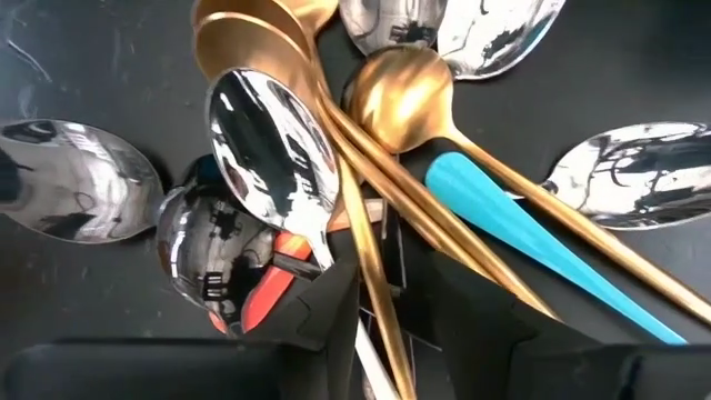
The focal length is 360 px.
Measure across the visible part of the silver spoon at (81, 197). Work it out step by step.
Physical span ~ 3.7 cm
Edges: (81, 125), (81, 242)
Apparent span = 242 - 125 = 117 px
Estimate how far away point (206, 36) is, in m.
0.10
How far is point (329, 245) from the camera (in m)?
0.11
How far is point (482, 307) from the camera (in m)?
0.07
